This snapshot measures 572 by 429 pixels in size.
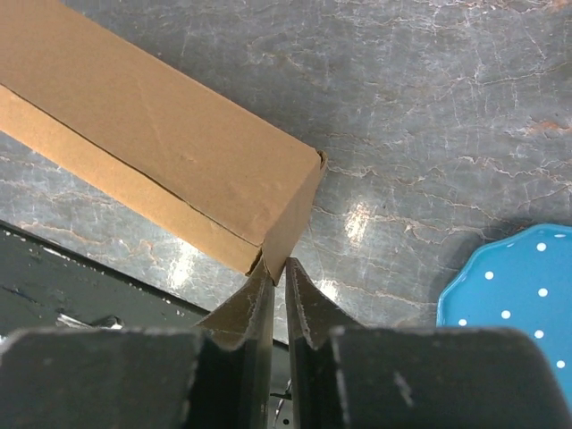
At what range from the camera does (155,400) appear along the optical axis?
35mm

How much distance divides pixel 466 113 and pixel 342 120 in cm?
10.6

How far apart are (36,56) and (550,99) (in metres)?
0.361

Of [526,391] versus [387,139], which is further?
[387,139]

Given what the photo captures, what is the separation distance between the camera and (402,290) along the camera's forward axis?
1.064 ft

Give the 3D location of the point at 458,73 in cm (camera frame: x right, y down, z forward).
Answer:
(14.9, -12.2, 29.7)

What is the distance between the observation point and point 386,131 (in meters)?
0.310

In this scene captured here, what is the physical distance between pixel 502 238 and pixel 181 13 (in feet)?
1.168

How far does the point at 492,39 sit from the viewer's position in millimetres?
291

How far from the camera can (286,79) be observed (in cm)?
31.6

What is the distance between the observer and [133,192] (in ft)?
0.480

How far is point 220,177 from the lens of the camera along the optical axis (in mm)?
138

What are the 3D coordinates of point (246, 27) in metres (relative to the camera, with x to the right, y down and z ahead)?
(-0.035, -0.171, 0.315)

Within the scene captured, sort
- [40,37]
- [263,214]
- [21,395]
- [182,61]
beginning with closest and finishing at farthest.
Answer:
[21,395], [263,214], [40,37], [182,61]

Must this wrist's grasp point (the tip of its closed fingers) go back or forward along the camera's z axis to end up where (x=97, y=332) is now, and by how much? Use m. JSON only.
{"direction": "back", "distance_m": 0.116}

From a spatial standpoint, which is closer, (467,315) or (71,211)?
(467,315)

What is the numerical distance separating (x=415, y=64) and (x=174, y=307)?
0.322 meters

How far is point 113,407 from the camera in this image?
30mm

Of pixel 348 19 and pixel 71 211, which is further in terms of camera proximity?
pixel 71 211

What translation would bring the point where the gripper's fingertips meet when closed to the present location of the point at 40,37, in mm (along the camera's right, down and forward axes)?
(-106, -99, 4)

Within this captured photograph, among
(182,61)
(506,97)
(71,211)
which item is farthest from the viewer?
(71,211)

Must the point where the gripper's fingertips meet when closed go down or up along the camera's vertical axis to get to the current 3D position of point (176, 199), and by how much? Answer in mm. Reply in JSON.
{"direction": "up", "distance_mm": 27}

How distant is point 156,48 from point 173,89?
0.691 feet

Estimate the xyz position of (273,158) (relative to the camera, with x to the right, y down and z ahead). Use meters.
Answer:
(-0.005, -0.024, 0.149)

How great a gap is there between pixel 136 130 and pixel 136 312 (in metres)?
0.272

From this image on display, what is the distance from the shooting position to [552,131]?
29.3 centimetres

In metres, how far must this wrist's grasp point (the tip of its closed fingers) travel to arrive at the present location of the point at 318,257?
0.186
